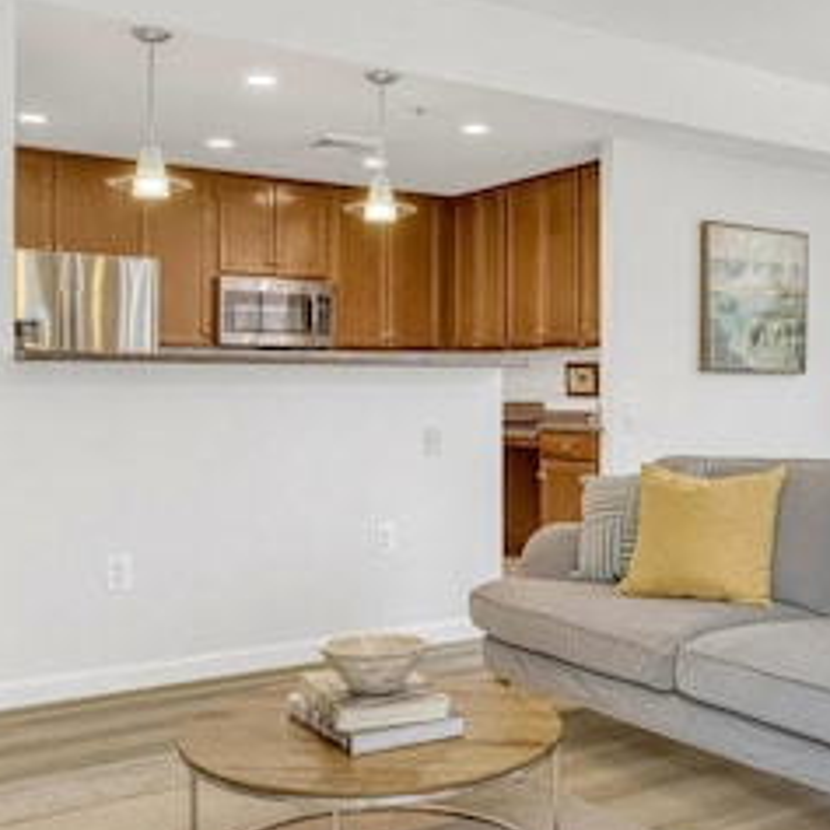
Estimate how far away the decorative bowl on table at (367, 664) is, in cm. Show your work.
Edges: (321, 653), (427, 648)
Real size: about 20.9 cm
Apparent size = sqrt((427 - 321)^2 + (653 - 648)^2) = 106 px
Focal length: about 1150 px
Depth = focal length * real size / apparent size = 1150 * 20.9 / 106 = 226.7 cm
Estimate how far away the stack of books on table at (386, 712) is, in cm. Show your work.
Edges: (288, 708), (464, 723)
Real size: about 34.5 cm
Apparent size = sqrt((464 - 288)^2 + (723 - 708)^2) = 177 px
Depth = focal length * real size / apparent size = 1150 * 34.5 / 177 = 224.2 cm
